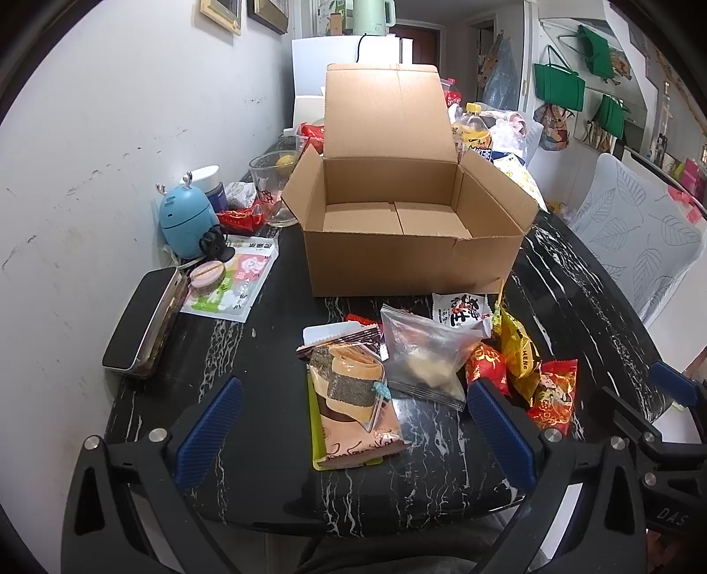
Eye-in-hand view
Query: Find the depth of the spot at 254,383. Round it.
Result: It's about 23 centimeters away.
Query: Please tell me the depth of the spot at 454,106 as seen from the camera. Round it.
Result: I'd estimate 66 centimeters.
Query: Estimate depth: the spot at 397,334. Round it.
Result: Roughly 21 centimeters from the viewpoint.
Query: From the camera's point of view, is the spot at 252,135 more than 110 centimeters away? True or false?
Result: false
